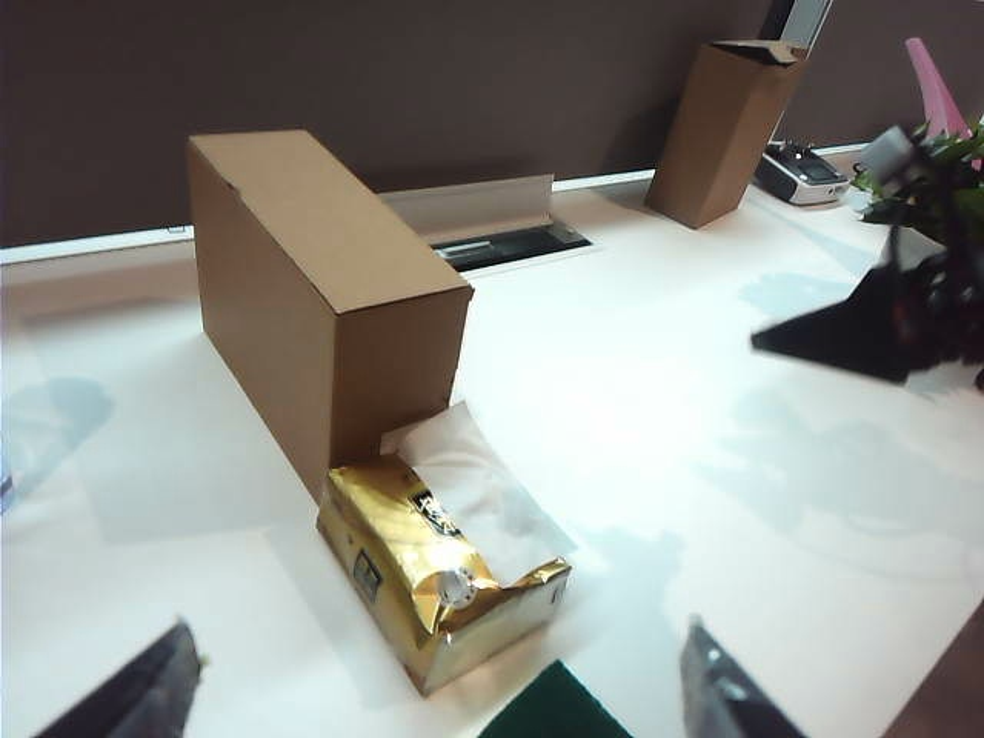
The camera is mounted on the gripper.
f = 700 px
[request] Sideways distance, fingertips to the brown box @ (332,314)? Answer in a sentence.
[reply] To be in line with the brown box @ (332,314), the fingertips should slide 8.7 cm to the left.
[request] Would a 42 cm advance of the TCP along its approach vector fall short of the brown box @ (332,314)? (yes/no)
[reply] no
[request] How far apart are the fingertips and the tissue pack @ (438,606)? Answer in a sentence.
[reply] The tissue pack @ (438,606) sits 29.7 cm from the gripper's fingertips.
